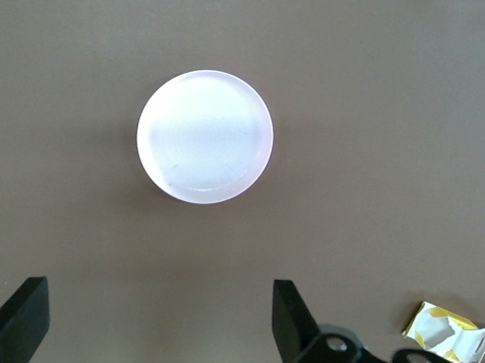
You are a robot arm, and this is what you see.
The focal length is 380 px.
**Question:** In the gripper's own frame, what is the left/right and up/down move toward the small white plate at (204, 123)? In cm, please.
**Answer:** Aiming the tool tip at the small white plate without moving forward requires 3.6 cm right and 5.3 cm up.

**Question:** From the tips of the fingers, how far forward along the approach axis is the small white plate? In cm, please.
**Answer:** The gripper's remaining advance to be level with the small white plate is 37.5 cm.

